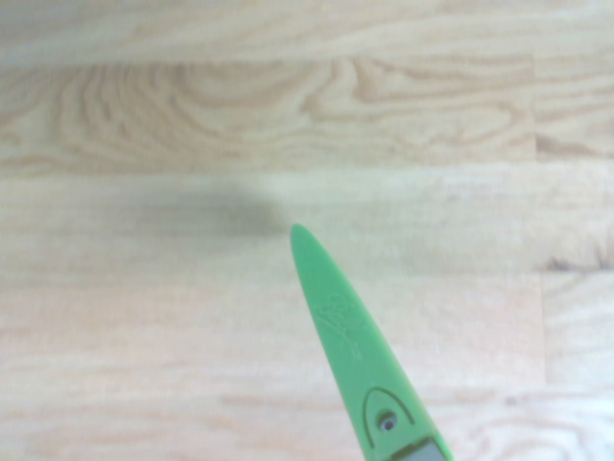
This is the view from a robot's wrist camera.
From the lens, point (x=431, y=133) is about 26 cm away.
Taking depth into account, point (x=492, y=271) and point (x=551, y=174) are 5 cm apart.
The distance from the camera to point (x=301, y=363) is 26 cm.
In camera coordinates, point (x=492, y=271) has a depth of 26 cm.
